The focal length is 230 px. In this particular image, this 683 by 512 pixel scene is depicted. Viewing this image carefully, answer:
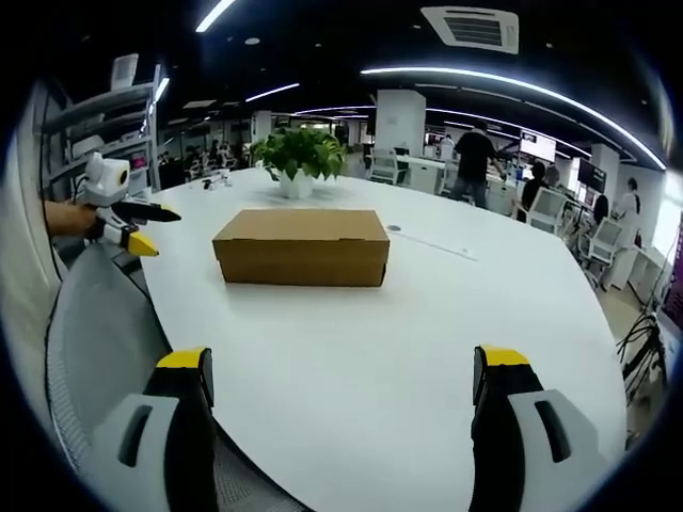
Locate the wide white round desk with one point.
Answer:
[427, 320]

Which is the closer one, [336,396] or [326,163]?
[336,396]

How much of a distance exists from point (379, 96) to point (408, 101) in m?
0.770

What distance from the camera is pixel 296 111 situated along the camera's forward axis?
5.527 meters

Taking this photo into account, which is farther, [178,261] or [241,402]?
[178,261]

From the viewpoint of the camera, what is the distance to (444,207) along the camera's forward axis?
879mm

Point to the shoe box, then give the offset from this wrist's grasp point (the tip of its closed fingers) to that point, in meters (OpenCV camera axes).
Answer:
(301, 245), offset (-0.075, -0.066, 0.221)

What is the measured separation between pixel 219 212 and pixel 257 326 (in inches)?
23.87

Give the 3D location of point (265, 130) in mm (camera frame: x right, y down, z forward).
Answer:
(-2259, -3581, 5646)

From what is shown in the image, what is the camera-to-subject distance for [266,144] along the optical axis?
0.770 metres

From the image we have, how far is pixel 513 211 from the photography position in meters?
2.096

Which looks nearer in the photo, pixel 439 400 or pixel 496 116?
pixel 439 400

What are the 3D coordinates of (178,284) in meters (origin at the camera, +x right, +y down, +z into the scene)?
(-0.327, 0.064, 0.361)

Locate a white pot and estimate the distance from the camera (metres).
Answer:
(298, 188), 0.857 metres

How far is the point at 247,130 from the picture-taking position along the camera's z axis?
560.4cm

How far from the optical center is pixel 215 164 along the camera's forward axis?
5174mm

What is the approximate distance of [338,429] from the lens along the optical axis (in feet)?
0.569

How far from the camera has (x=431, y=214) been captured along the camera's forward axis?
2.521ft

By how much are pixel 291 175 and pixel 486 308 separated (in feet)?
2.273

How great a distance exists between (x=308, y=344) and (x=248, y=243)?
18.6cm
